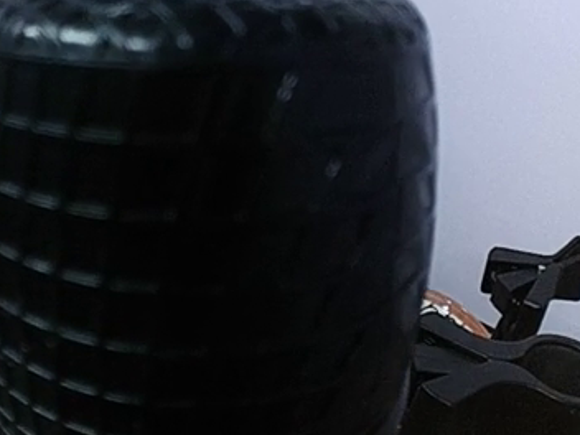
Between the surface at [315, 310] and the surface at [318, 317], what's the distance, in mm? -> 1 mm
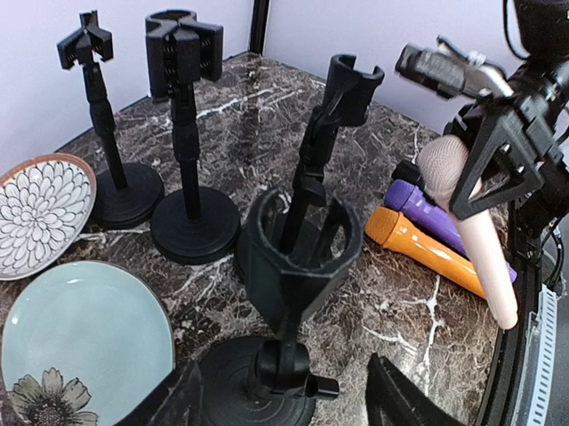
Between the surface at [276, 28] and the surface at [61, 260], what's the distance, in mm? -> 742 mm
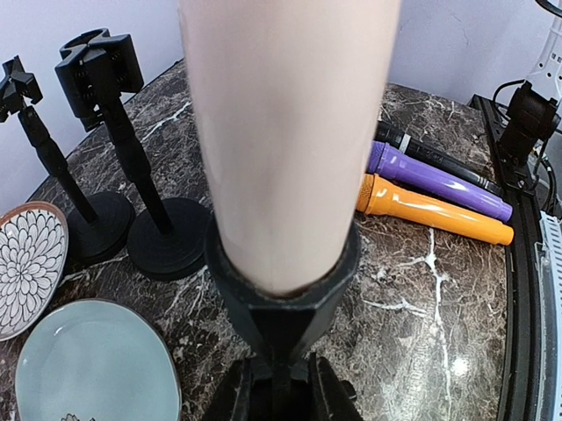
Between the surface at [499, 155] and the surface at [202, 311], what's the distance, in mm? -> 517 mm
